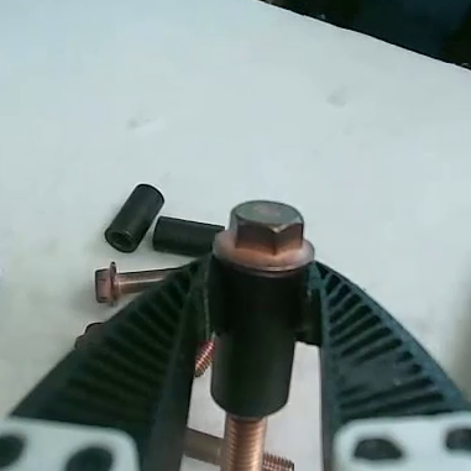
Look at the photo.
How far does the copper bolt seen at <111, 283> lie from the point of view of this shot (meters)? Its depth is about 0.255 meters.
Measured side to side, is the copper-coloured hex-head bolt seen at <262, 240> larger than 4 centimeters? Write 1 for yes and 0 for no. 0
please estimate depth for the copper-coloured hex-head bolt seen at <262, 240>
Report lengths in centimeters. 11.8 centimeters, roughly.
